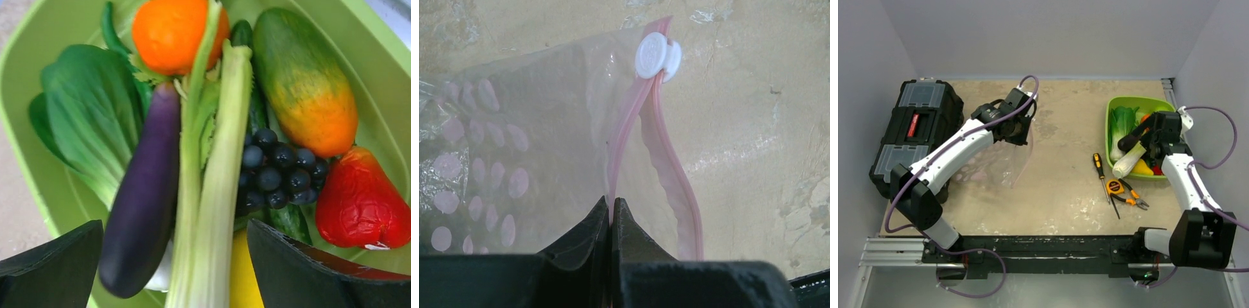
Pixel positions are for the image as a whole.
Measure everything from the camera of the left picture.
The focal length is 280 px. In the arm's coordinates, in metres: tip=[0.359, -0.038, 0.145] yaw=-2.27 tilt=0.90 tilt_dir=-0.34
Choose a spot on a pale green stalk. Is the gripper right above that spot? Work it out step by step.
Pale green stalk: at (214, 192)
Spot straight below the gripper: (197, 216)
Offset right in the image: about 0.011 m
Offset up in the image: about 0.015 m
Image right, in the arm's axes = (cos(yaw), sin(yaw)) = (cos(-2.27), sin(-2.27)) = (-0.644, -0.765)
Image up, in the arm's axes = (-sin(yaw), cos(yaw)) = (0.765, -0.644)
Move = offset right * image right + offset up * image up = 0.011 * (-0.644, -0.765) + 0.015 * (0.765, -0.644) = (0.004, -0.018) m
Target = tip + move = (0.359, -0.038) + (0.004, -0.018) = (0.363, -0.056) m
Distance to move = sqrt(0.004^2 + (-0.018)^2) = 0.018 m
Lined up (within 0.02 m)? 0.018 < 0.02, so yes
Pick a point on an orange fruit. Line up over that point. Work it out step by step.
Orange fruit: at (172, 32)
Spot straight below the gripper: (197, 216)
Offset right in the image: about -0.020 m
Offset up in the image: about 0.136 m
Image right, in the arm's axes = (cos(yaw), sin(yaw)) = (cos(-2.27), sin(-2.27)) = (-0.644, -0.765)
Image up, in the arm's axes = (-sin(yaw), cos(yaw)) = (0.765, -0.644)
Move = offset right * image right + offset up * image up = -0.020 * (-0.644, -0.765) + 0.136 * (0.765, -0.644) = (0.117, -0.072) m
Target = tip + move = (0.359, -0.038) + (0.117, -0.072) = (0.476, -0.110) m
Distance to move = sqrt(0.117^2 + (-0.072)^2) = 0.137 m
Lined up before moving (within 0.02 m)? 0.137 >= 0.02, so no
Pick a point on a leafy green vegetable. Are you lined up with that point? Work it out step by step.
Leafy green vegetable: at (86, 115)
Spot straight below the gripper: (197, 216)
Offset right in the image: about -0.102 m
Offset up in the image: about 0.080 m
Image right, in the arm's axes = (cos(yaw), sin(yaw)) = (cos(-2.27), sin(-2.27)) = (-0.644, -0.765)
Image up, in the arm's axes = (-sin(yaw), cos(yaw)) = (0.765, -0.644)
Move = offset right * image right + offset up * image up = -0.102 * (-0.644, -0.765) + 0.080 * (0.765, -0.644) = (0.127, 0.027) m
Target = tip + move = (0.359, -0.038) + (0.127, 0.027) = (0.486, -0.011) m
Distance to move = sqrt(0.127^2 + 0.027^2) = 0.130 m
Lined up (within 0.02 m)? 0.130 >= 0.02, so no
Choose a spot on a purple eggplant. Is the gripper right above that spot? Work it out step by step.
Purple eggplant: at (143, 192)
Spot straight below the gripper: (197, 216)
Offset right in the image: about -0.041 m
Offset up in the image: about 0.015 m
Image right, in the arm's axes = (cos(yaw), sin(yaw)) = (cos(-2.27), sin(-2.27)) = (-0.644, -0.765)
Image up, in the arm's axes = (-sin(yaw), cos(yaw)) = (0.765, -0.644)
Move = offset right * image right + offset up * image up = -0.041 * (-0.644, -0.765) + 0.015 * (0.765, -0.644) = (0.038, 0.022) m
Target = tip + move = (0.359, -0.038) + (0.038, 0.022) = (0.397, -0.016) m
Distance to move = sqrt(0.038^2 + 0.022^2) = 0.044 m
Lined up (within 0.02 m)? 0.044 >= 0.02, so no
